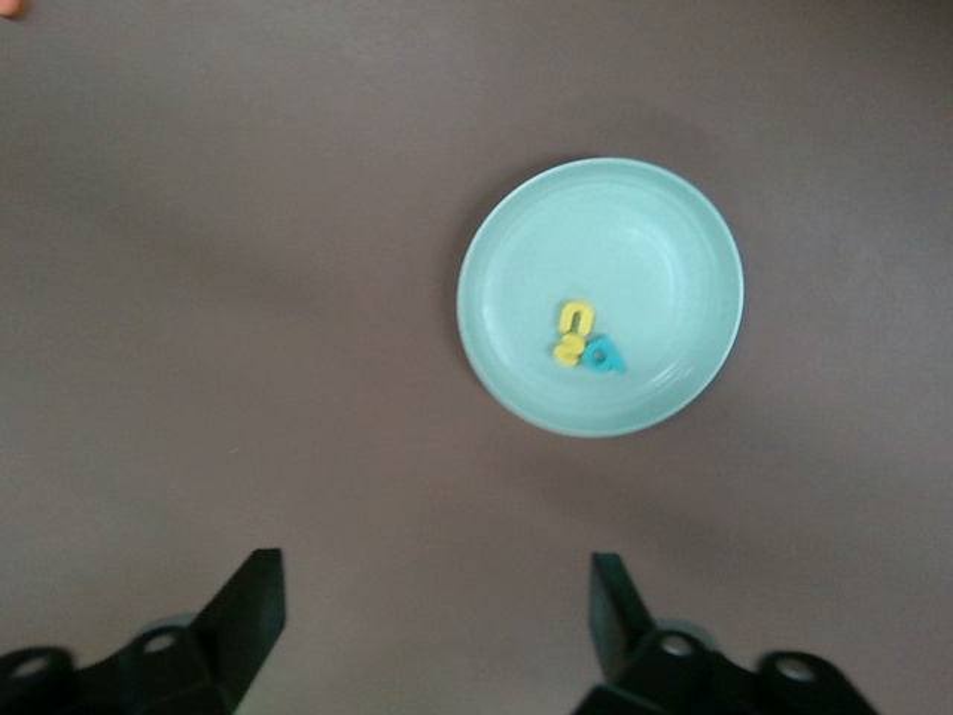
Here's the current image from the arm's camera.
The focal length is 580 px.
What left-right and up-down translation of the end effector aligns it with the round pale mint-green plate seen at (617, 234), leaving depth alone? 4.3 inches right, then 4.7 inches up
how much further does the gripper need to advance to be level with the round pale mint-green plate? about 10.1 inches
